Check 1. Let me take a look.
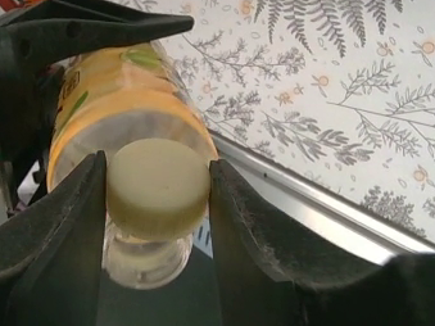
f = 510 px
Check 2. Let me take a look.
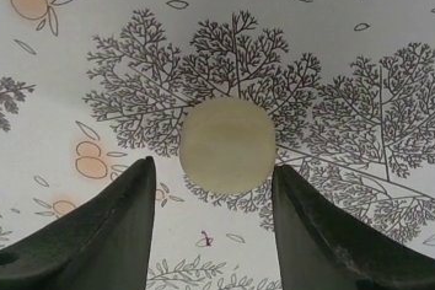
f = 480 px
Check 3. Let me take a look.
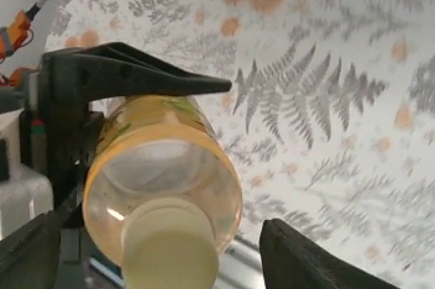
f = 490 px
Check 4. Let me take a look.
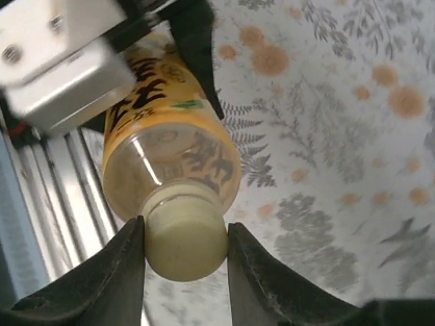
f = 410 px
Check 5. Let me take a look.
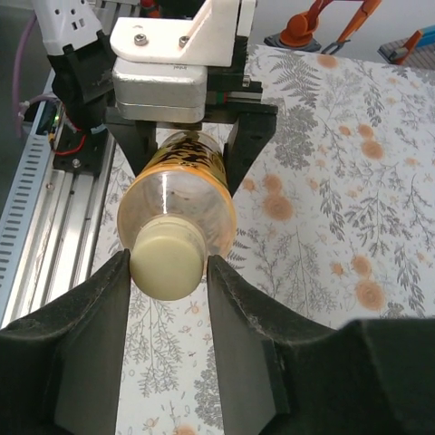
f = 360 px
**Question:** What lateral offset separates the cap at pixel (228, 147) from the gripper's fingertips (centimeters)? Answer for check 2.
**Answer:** Just about 0.5 cm to the right.

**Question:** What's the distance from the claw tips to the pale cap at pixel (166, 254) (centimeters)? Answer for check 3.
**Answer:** 1.0 cm from the fingertips.

